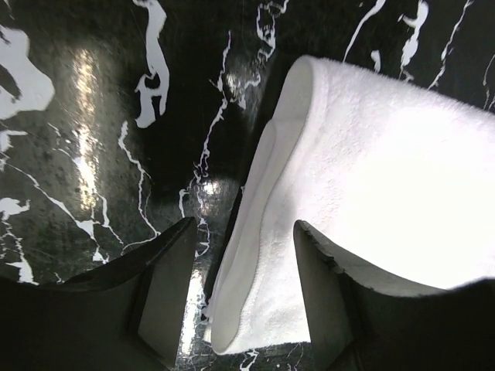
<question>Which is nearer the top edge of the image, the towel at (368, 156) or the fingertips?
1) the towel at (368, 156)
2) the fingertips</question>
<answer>1)</answer>
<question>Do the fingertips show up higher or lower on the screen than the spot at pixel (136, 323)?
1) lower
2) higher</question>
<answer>2)</answer>
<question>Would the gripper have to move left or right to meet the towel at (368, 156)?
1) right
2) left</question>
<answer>1)</answer>
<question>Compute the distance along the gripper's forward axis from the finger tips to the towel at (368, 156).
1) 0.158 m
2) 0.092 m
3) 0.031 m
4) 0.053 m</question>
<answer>3)</answer>
